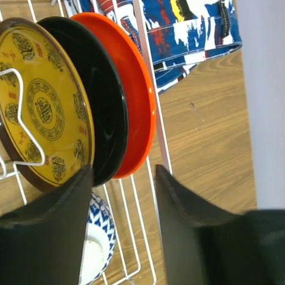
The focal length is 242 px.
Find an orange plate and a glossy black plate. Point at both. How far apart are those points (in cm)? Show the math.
Orange plate: pixel (135, 82), depth ≈ 17.8 cm
Glossy black plate: pixel (98, 94), depth ≈ 17.2 cm
Gap across the image ≈ 2.8 cm
Depth gap = 17.8 - 17.2 = 0.6 cm
Distance = sqrt(gap across the image^2 + depth gap^2) = sqrt(2.8^2 + 0.6^2) = 2.9 cm
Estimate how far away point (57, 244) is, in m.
0.081
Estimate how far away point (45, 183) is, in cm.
21.8
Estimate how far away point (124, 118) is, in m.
0.169
